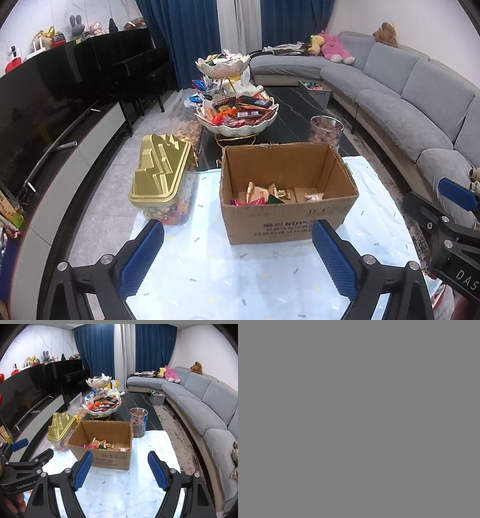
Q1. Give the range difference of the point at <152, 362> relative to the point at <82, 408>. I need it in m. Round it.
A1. 1.3 m

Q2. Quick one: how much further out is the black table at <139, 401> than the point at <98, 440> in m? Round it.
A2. 0.4 m

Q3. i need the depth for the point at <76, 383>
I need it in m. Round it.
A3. 1.7 m

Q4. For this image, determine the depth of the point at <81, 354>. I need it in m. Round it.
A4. 1.9 m

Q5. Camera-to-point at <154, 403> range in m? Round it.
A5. 1.7 m

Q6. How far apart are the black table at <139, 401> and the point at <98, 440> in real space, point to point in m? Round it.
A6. 0.6 m

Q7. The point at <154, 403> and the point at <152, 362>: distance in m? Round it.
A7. 1.4 m

